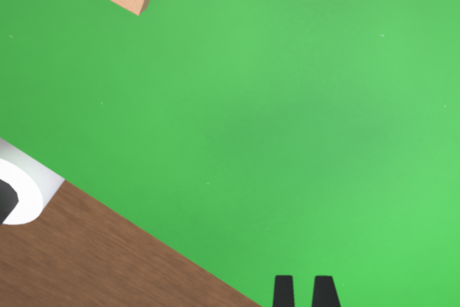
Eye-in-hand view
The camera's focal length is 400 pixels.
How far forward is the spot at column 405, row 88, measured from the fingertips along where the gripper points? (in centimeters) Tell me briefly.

Around 21.6cm to go.

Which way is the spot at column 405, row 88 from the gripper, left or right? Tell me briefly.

Confirmed: right.

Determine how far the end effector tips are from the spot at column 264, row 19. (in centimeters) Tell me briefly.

roughly 22.4cm

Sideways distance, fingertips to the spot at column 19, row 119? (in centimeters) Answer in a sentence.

It's 24.0cm left.

